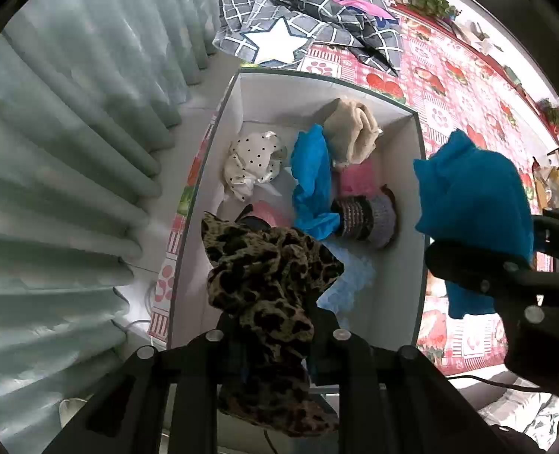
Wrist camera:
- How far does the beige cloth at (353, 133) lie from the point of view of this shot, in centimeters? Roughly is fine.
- 21 centimeters from the camera.
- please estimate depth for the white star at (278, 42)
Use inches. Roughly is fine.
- I'd say 12 inches.
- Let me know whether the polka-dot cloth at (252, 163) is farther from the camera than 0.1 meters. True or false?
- true
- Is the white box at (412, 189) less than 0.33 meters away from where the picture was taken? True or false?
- true
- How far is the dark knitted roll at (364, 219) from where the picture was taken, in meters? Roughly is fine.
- Maybe 0.22 meters.
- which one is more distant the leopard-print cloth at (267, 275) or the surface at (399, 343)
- The surface at (399, 343), it's more distant.
